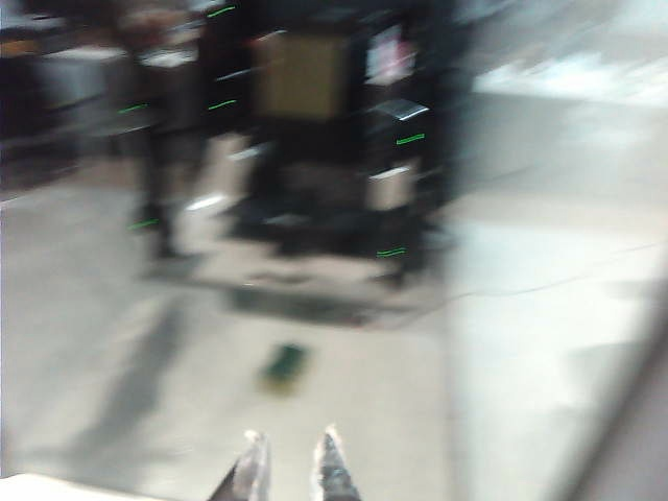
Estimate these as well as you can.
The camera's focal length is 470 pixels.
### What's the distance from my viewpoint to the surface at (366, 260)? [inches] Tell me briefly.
50.6 inches, roughly.

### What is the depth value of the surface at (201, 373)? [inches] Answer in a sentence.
It's about 37.5 inches away.

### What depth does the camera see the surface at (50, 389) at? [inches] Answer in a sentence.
It's roughly 35.3 inches from the lens.

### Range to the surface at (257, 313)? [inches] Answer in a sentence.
It's 43.7 inches away.

